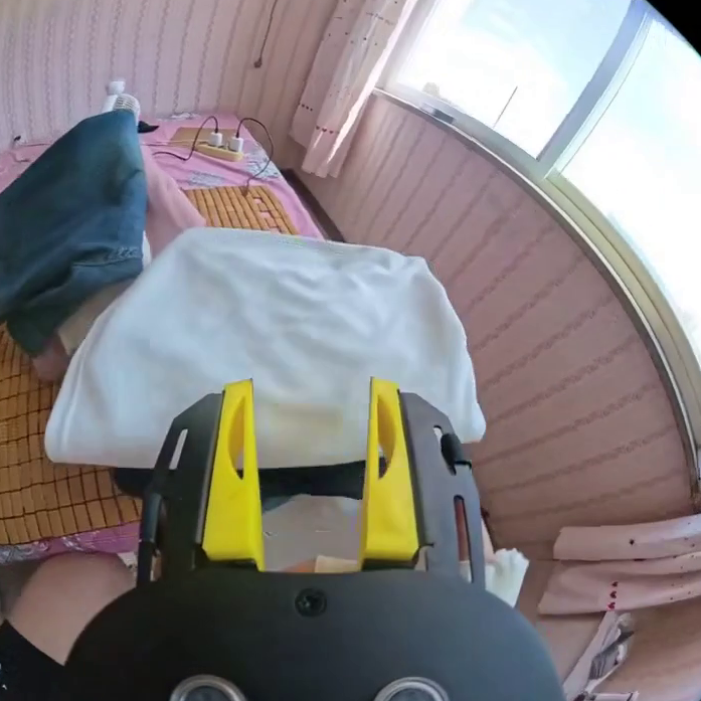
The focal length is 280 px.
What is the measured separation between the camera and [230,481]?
66 millimetres

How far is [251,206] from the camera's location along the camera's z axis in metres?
0.69

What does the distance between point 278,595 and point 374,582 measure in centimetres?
1.9

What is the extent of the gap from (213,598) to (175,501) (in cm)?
3.1

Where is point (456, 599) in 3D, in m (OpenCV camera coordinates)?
(0.023, 0.048, 0.040)

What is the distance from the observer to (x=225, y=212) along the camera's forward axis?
25.33 inches

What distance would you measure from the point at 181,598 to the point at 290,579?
0.02 meters

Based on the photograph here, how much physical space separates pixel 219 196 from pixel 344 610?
879 millimetres

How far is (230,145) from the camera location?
809mm

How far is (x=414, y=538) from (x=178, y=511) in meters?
0.06

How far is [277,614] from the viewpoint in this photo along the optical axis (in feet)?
0.12

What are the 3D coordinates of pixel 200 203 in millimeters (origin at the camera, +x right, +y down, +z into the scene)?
(-387, -406, 637)

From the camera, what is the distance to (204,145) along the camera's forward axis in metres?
0.77

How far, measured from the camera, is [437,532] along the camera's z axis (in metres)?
0.06

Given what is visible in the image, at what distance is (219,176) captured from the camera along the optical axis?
73.7cm

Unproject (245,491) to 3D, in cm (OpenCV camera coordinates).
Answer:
(-2.7, 3.7, 6.4)

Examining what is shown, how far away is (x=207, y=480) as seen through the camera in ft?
0.21
